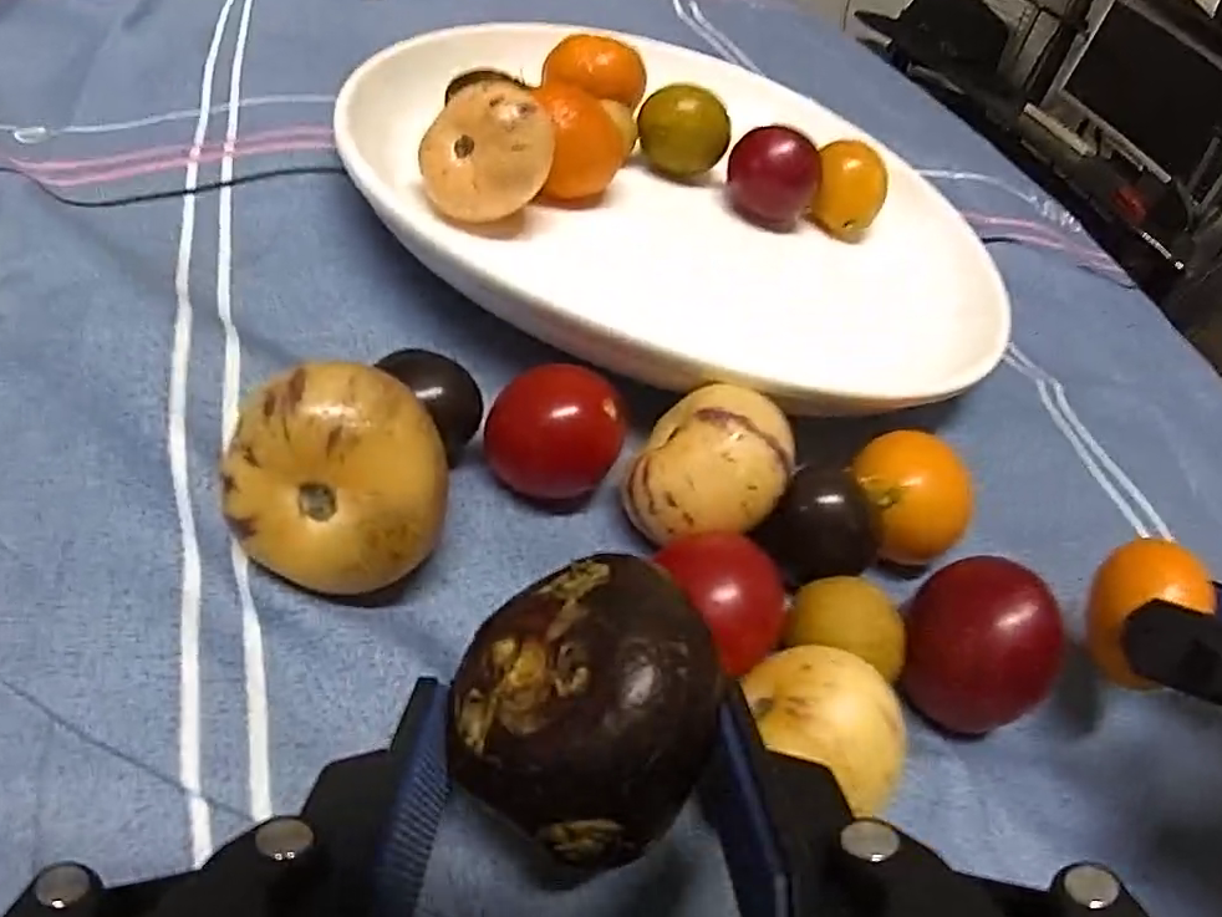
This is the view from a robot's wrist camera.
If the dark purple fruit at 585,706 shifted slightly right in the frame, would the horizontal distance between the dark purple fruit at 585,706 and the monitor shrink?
yes
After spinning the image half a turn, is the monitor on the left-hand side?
yes
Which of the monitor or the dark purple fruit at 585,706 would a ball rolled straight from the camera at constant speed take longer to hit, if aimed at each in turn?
the monitor
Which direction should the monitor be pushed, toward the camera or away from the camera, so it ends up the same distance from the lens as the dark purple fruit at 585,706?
toward the camera
